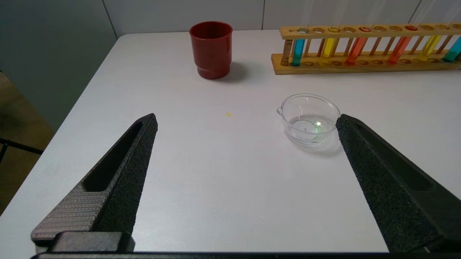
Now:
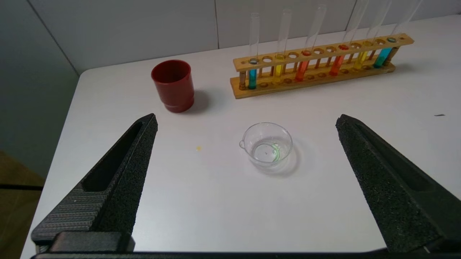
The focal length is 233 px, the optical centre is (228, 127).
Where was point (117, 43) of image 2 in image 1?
[160, 10]
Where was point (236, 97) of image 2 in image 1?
[276, 72]
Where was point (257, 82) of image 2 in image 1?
[301, 61]
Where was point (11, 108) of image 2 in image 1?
[50, 67]
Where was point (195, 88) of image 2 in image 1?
[233, 58]
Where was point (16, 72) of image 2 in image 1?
[61, 28]
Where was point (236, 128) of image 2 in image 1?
[273, 101]
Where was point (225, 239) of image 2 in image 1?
[246, 213]
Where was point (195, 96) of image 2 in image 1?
[231, 66]
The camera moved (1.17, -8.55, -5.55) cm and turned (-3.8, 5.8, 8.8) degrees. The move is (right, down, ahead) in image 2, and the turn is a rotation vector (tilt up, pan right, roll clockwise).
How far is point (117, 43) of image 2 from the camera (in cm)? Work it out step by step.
Match in image 1: (160, 10)
Lens distortion: small
Without the rotation = (160, 10) rotated by (3.8, -5.8, -8.8) degrees = (111, -1)
Shift in y = -1 - 43 = -44 px
Pixels from centre = -1 - 127 = -128 px
Depth = (focal length * move down - pixels from centre * move ahead) / shift = (233 * (-8.55) - (-128) * (-5.55)) / (-44) = (-1992.15 - 710.4) / (-44) = -2702.55 / (-44) = 61.4 cm
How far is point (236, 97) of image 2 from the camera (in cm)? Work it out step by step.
Match in image 1: (276, 72)
Lens distortion: small
Without the rotation = (276, 72) rotated by (3.8, -5.8, -8.8) degrees = (242, 51)
Shift in y = 51 - 97 = -46 px
Pixels from centre = 51 - 127 = -76 px
Depth = (focal length * move down - pixels from centre * move ahead) / shift = (233 * (-8.55) - (-76) * (-5.55)) / (-46) = (-1992.15 - 421.8) / (-46) = -2413.95 / (-46) = 52.5 cm
